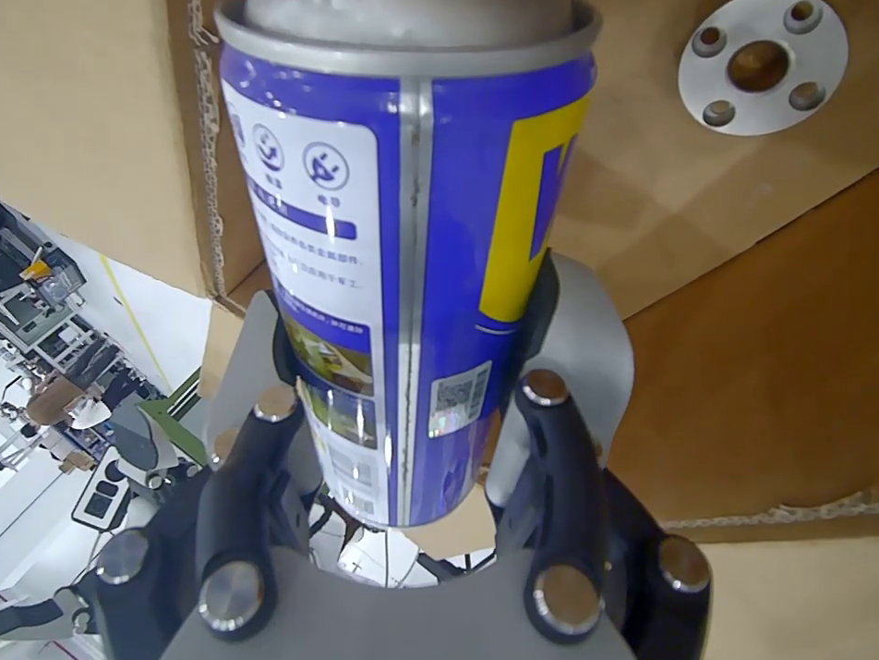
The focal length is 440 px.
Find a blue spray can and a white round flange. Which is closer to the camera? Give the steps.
Blue spray can: pixel (396, 191), depth ≈ 6.7 cm
White round flange: pixel (762, 65), depth ≈ 16.1 cm
Comparison: 6.7 < 16.1
Closer: blue spray can
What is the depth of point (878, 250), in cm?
15.2
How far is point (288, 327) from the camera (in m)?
0.104
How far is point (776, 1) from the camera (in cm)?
14.1
